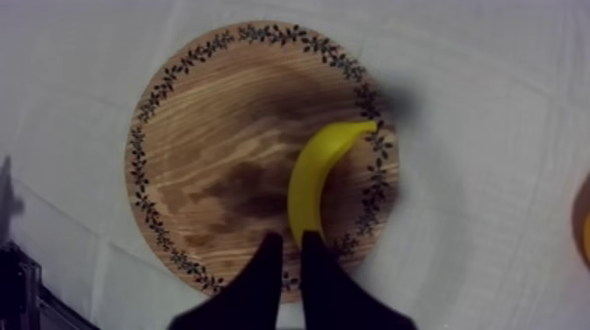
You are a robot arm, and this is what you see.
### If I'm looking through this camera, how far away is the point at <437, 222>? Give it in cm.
The range from the camera to the point at <437, 222> is 32.5 centimetres.

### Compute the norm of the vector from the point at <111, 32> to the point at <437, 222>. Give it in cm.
The distance separating the point at <111, 32> and the point at <437, 222> is roughly 46.8 centimetres.

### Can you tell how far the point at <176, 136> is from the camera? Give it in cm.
Seen from the camera, the point at <176, 136> lies at a depth of 36.1 centimetres.

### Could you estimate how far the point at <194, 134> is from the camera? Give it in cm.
Relative to the camera, the point at <194, 134> sits at a depth of 35.9 centimetres.

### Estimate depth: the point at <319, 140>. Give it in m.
The camera is separated from the point at <319, 140> by 0.311 metres.

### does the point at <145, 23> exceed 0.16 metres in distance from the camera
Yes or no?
Yes

